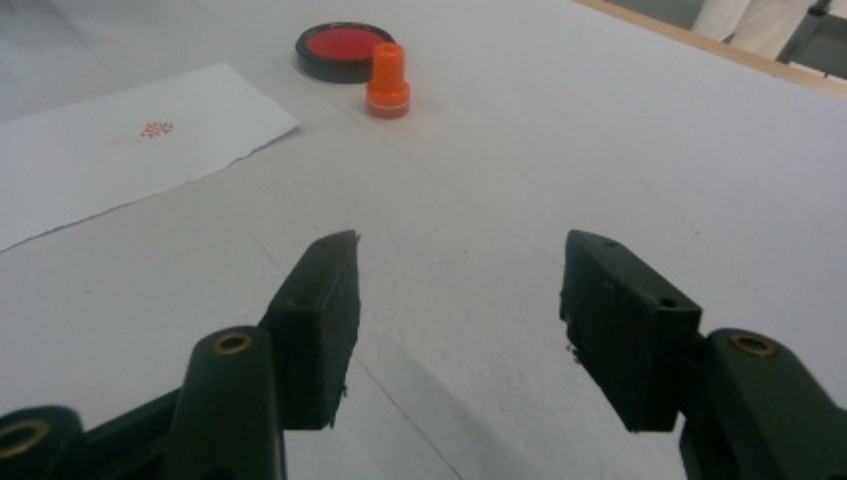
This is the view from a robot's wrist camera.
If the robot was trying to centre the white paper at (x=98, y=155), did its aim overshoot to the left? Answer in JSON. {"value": "no"}
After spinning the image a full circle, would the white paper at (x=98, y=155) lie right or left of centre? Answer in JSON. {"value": "left"}
